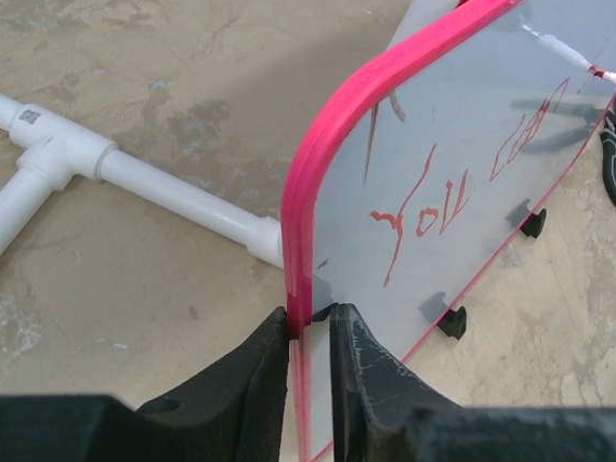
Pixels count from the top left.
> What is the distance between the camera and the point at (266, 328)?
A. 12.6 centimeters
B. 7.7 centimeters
A.
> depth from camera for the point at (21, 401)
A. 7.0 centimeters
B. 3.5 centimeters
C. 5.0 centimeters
B.
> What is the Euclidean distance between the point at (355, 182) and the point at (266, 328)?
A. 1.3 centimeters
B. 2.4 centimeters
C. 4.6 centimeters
C.
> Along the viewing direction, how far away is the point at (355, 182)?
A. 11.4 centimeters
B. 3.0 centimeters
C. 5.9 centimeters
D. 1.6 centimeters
A.
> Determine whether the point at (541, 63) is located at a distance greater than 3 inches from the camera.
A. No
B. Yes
B.
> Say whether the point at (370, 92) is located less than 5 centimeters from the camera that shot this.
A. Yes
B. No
B.
